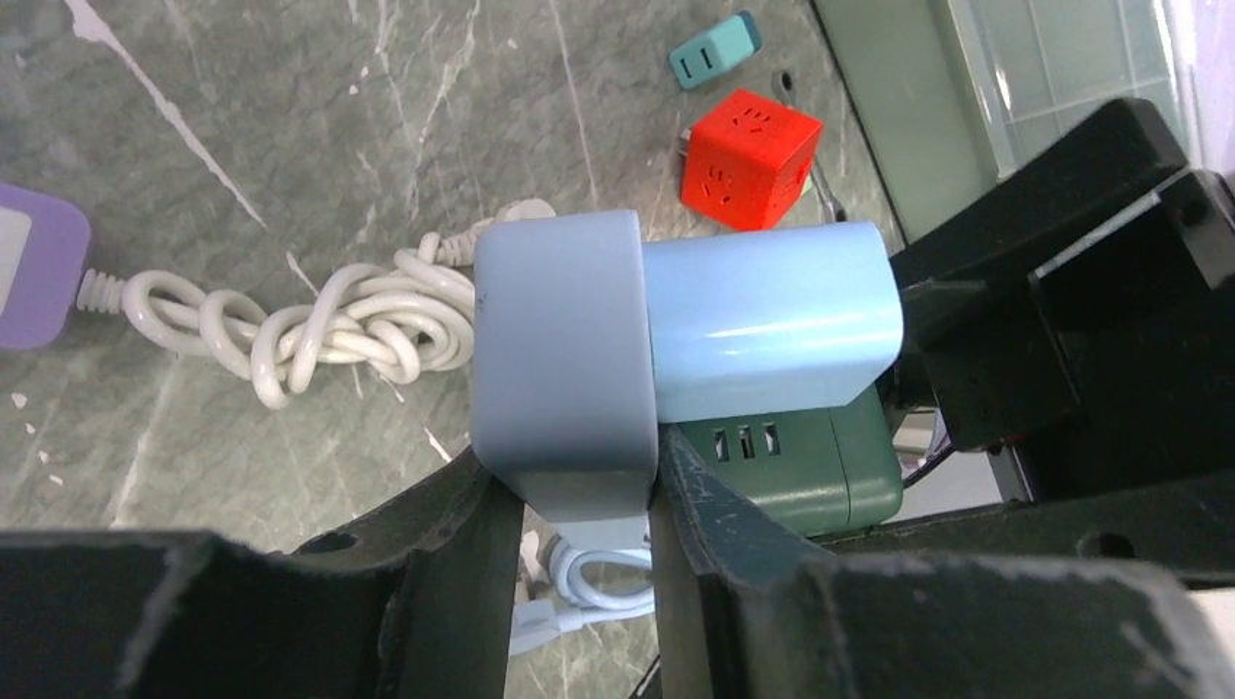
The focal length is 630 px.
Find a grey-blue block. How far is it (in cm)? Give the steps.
Position in the image: (564, 389)
Edge pixels: (473, 374), (651, 362)
Size in pixels = sqrt((651 - 473)**2 + (374 - 362)**2) = 178 px
Real size ~ 2.8 cm
Distance = focal length * real size / size in pixels = 630 * 2.8 / 178 = 9.9 cm
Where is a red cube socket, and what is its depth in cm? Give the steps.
Position in the image: (756, 137)
Edge pixels: (722, 221), (771, 100)
Size in pixels = sqrt((771 - 722)**2 + (221 - 100)**2) = 131 px
Real size ~ 7.8 cm
Distance = focal length * real size / size in pixels = 630 * 7.8 / 131 = 37.5 cm
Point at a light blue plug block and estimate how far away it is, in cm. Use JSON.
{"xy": [727, 44], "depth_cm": 38.4}
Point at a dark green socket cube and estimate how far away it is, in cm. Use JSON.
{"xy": [809, 459], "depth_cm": 15.2}
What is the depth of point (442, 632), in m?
0.08
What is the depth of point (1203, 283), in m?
0.15
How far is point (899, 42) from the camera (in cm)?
47.4
